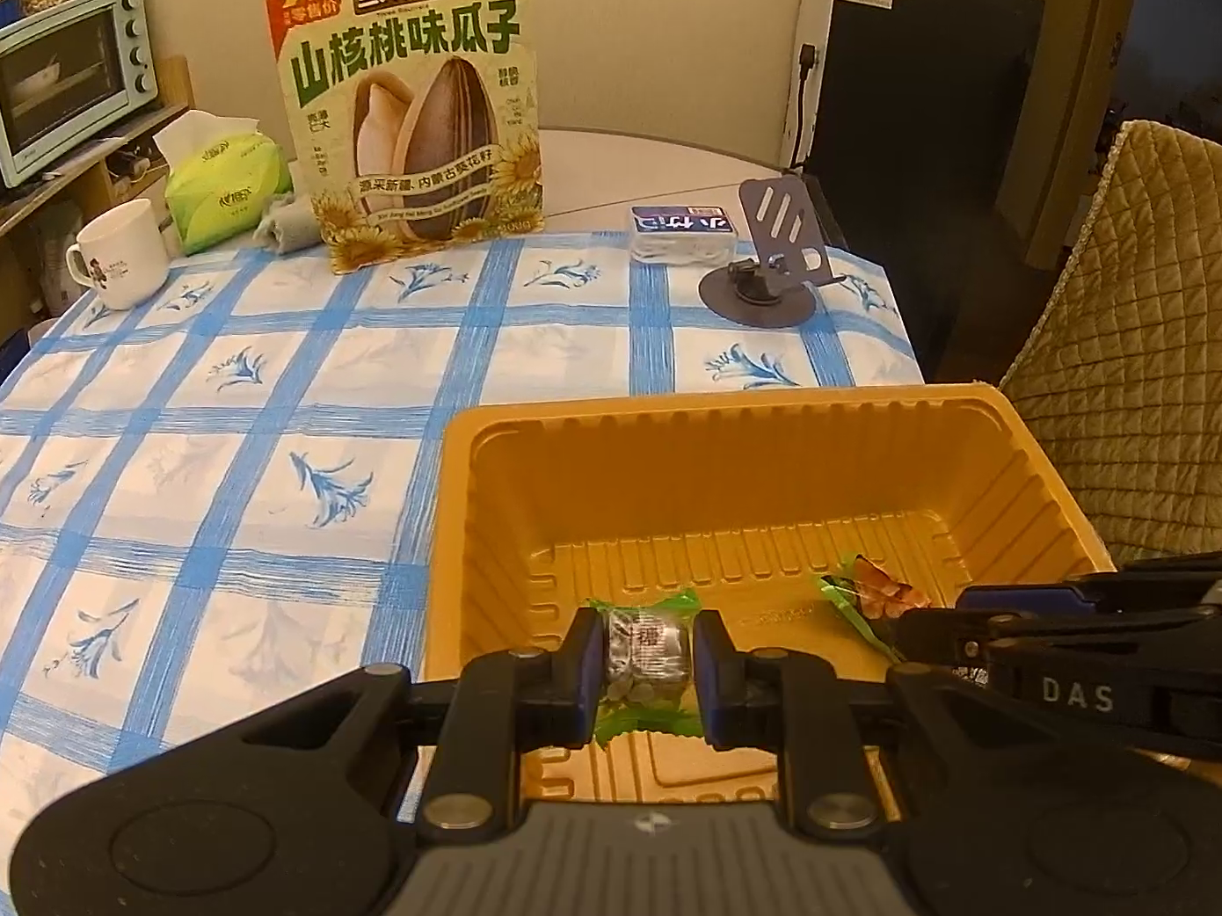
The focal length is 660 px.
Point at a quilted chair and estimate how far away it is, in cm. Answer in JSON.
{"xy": [1179, 330], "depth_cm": 50.7}
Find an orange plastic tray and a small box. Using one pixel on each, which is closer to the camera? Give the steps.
Orange plastic tray: at (1047, 489), depth ≈ 26.8 cm
Small box: at (682, 229), depth ≈ 49.7 cm
Depths: 26.8 < 49.7
Closer: orange plastic tray
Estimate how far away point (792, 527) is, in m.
0.33
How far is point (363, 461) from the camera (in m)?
0.35
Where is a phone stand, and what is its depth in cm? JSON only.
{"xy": [766, 260], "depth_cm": 42.4}
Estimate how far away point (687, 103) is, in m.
1.05
